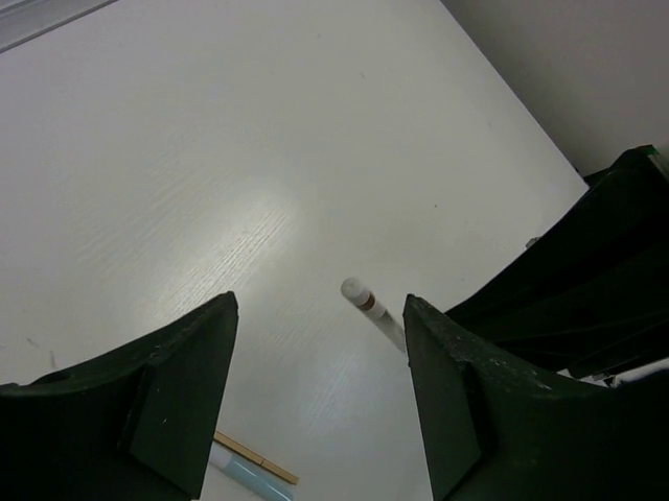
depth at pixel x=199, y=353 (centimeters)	11.1
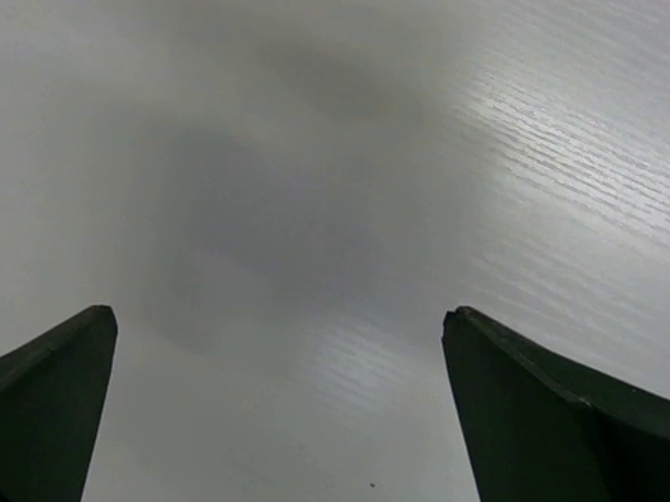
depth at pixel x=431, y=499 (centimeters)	25.7
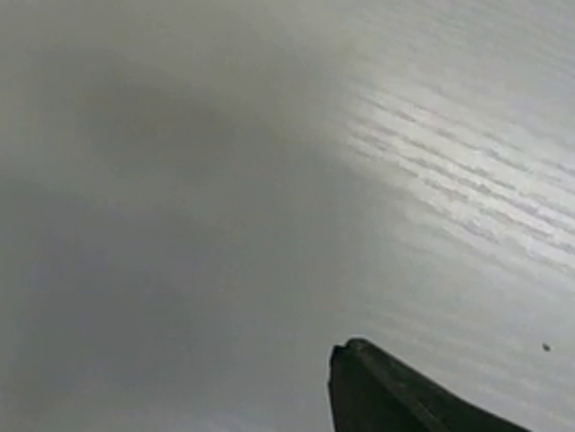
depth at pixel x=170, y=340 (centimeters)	24.2
